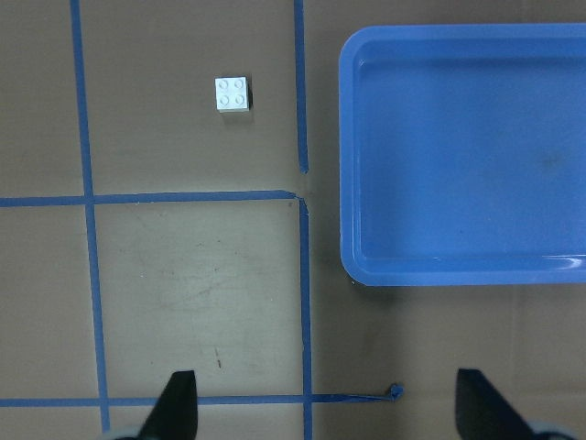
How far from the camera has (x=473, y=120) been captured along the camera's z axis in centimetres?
46.3

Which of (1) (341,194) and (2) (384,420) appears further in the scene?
(2) (384,420)

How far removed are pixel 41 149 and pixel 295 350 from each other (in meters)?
0.365

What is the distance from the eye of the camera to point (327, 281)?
0.486 meters

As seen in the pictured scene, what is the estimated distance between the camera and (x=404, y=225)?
0.477 m

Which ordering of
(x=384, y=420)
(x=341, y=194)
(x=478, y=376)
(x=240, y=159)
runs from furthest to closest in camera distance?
(x=384, y=420), (x=240, y=159), (x=341, y=194), (x=478, y=376)

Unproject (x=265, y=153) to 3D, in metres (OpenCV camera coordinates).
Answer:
(-0.033, -0.076, 0.471)

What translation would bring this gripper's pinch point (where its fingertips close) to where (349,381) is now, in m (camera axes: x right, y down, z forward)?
(0.051, 0.130, 0.338)

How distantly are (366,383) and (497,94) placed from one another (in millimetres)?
356

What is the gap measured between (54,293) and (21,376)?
11.1cm

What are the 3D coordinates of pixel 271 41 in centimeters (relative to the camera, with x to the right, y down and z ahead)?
(-2.6, -19.4, 45.8)

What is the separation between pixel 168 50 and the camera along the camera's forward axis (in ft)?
1.510

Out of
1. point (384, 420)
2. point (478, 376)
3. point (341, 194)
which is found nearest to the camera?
point (478, 376)

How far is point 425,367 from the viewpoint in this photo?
49.6cm

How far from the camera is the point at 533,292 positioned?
485 millimetres

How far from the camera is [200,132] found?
46.9 cm

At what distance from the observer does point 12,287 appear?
48.9cm

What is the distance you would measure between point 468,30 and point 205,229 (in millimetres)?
345

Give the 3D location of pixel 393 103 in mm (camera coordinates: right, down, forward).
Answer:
(107, -129, 462)

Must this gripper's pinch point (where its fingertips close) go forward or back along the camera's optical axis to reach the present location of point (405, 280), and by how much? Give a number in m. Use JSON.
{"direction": "forward", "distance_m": 0.293}

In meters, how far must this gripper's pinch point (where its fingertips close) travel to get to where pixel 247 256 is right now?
0.331

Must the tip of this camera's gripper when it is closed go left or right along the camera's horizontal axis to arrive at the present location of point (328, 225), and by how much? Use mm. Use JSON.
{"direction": "right", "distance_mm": 25}

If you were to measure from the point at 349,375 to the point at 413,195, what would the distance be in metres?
0.221

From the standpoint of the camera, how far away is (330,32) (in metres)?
0.456

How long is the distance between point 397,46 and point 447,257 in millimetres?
235

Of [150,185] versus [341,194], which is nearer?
[341,194]
